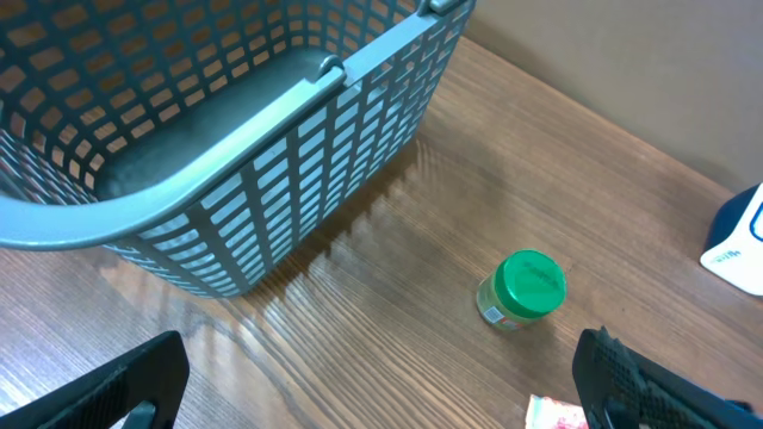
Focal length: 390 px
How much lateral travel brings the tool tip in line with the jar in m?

Right 0.136 m

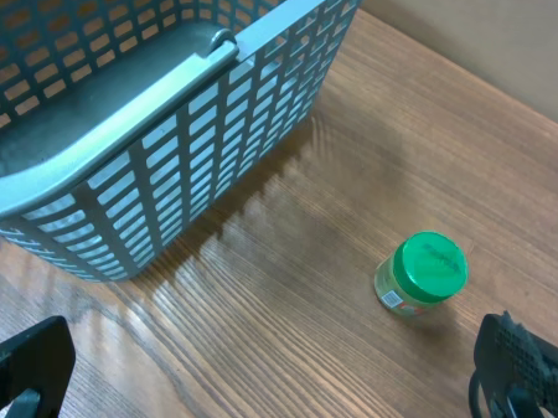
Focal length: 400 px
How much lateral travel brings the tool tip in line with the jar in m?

Right 0.136 m

